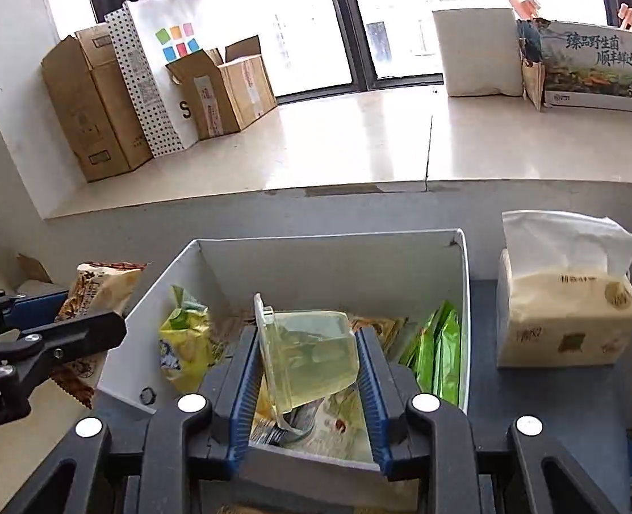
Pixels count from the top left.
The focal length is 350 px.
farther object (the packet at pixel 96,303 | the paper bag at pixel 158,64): The paper bag
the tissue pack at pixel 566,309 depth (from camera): 23.2 cm
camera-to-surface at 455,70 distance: 56.8 cm
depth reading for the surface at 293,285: 37.4 cm
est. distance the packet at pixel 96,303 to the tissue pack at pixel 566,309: 32.9 cm
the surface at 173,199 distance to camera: 49.8 cm
